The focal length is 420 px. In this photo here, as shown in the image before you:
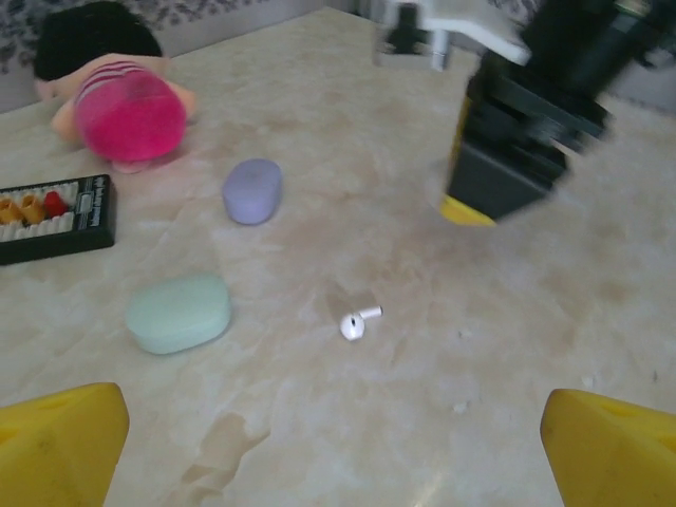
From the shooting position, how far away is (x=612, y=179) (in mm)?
389

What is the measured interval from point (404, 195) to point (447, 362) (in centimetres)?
15.8

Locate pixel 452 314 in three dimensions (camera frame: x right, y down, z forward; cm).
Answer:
(8.0, 3.8, 27.3)

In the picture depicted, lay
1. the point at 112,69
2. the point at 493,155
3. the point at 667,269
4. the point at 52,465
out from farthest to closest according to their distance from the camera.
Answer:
the point at 112,69 > the point at 667,269 > the point at 493,155 > the point at 52,465

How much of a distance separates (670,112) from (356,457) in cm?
63.0

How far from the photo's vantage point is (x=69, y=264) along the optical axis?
0.945 ft

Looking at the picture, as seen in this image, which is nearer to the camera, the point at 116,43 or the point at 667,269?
the point at 667,269

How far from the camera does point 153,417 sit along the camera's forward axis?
8.61 inches

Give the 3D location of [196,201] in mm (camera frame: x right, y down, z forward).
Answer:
(-110, -46, 340)

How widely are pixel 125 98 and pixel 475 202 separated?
0.28 meters

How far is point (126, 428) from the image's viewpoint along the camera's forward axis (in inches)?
3.99

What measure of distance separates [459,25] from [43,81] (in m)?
0.38

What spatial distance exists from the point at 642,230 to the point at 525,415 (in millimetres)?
217

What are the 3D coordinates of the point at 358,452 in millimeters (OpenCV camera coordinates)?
(14, 100, 212)

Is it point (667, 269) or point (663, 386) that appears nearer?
point (663, 386)

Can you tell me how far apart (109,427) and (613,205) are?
1.342ft

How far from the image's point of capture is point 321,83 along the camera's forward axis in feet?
1.64

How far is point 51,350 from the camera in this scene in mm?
243

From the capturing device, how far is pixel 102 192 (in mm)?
314

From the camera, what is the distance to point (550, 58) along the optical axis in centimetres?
19.7

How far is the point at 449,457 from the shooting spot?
0.694 feet

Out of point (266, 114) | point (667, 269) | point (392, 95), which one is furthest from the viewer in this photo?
point (392, 95)

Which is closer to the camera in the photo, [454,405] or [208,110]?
[454,405]
